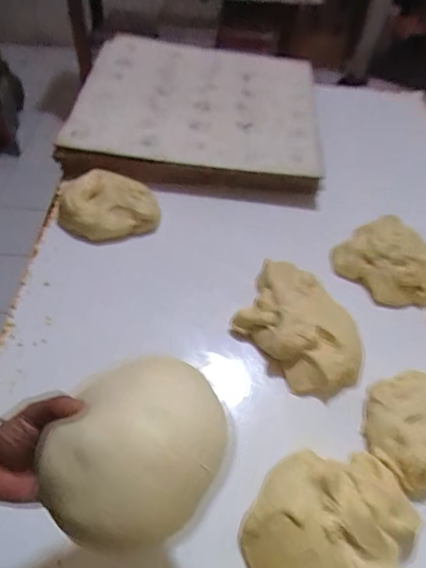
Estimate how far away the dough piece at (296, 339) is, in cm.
69.9
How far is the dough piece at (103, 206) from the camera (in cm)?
86.4
